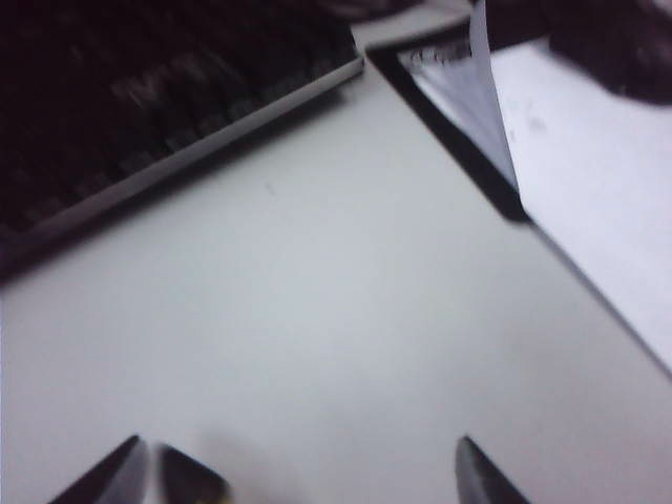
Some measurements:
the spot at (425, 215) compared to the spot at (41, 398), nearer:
the spot at (41, 398)
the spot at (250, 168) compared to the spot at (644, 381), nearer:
the spot at (644, 381)
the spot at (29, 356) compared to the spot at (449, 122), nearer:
the spot at (29, 356)
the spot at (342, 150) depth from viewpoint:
11.5 inches
